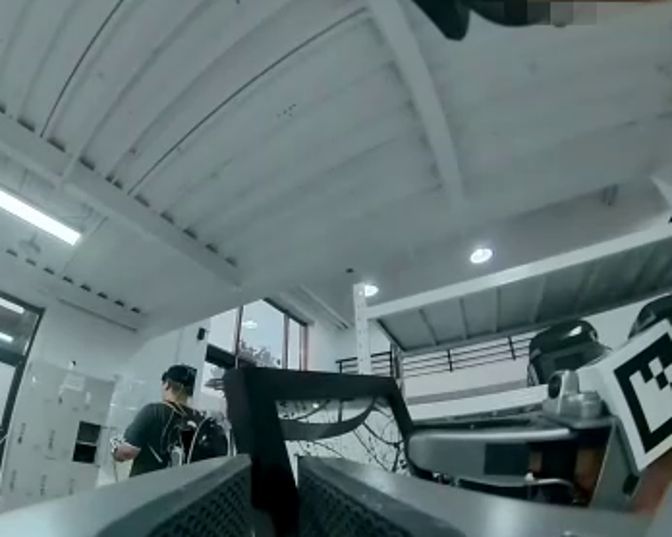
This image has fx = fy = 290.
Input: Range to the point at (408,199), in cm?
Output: 216.1 cm
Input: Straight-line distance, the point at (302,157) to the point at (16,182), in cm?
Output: 224.1 cm
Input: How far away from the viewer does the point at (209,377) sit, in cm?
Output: 435.5 cm
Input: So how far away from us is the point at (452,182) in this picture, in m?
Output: 1.809 m
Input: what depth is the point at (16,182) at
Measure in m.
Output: 1.450 m
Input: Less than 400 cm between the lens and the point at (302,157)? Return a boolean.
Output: true
